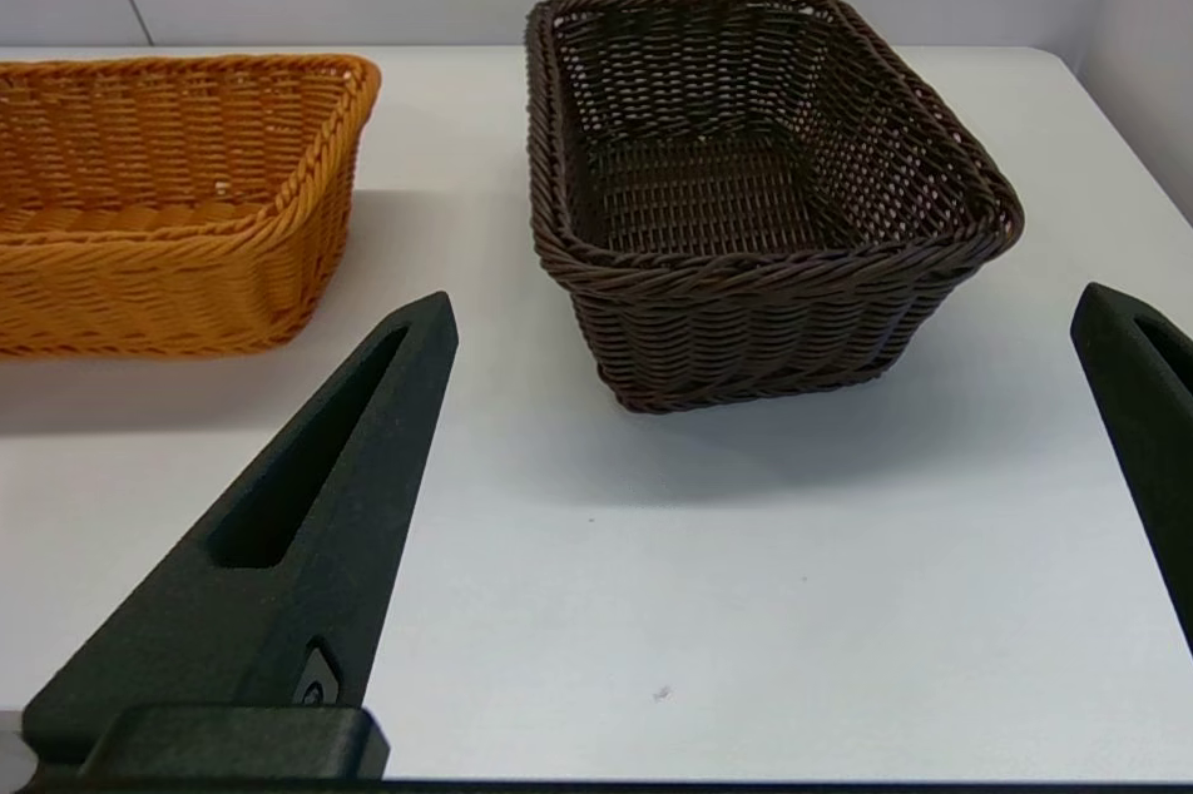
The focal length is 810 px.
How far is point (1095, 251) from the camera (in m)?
0.454
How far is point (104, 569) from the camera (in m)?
0.304
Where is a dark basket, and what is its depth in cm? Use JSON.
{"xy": [772, 201], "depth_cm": 48.6}
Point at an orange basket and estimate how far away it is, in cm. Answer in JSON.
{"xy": [120, 190], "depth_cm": 48.5}
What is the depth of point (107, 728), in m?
0.061
